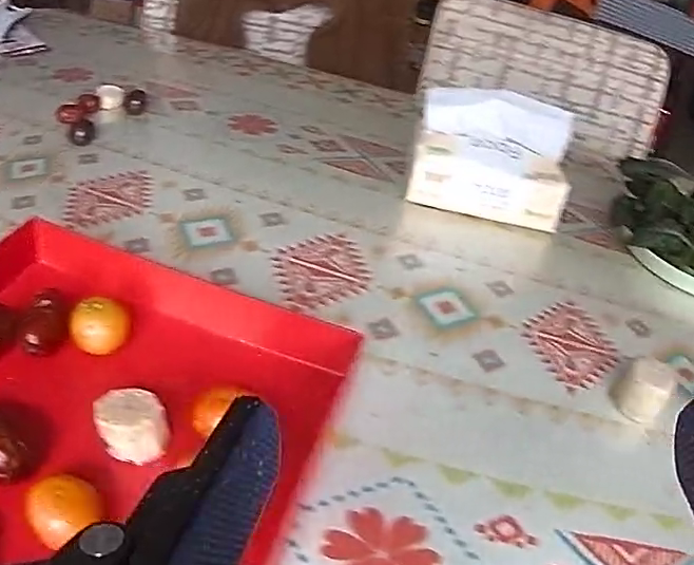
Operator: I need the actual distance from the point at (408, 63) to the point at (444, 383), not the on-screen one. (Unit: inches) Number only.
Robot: 30.2
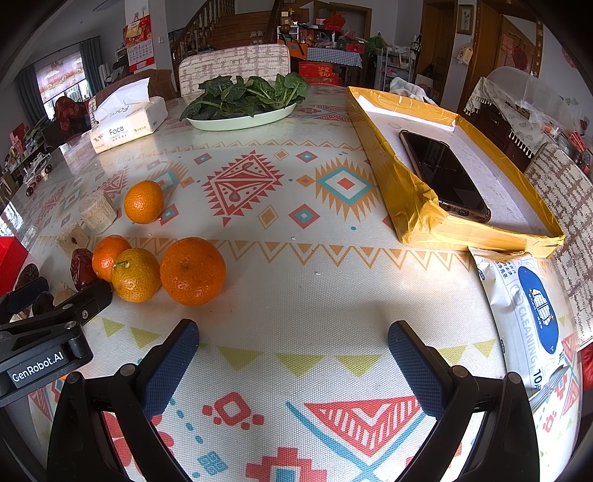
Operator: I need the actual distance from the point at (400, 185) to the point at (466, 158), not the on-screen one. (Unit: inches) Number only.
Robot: 9.3
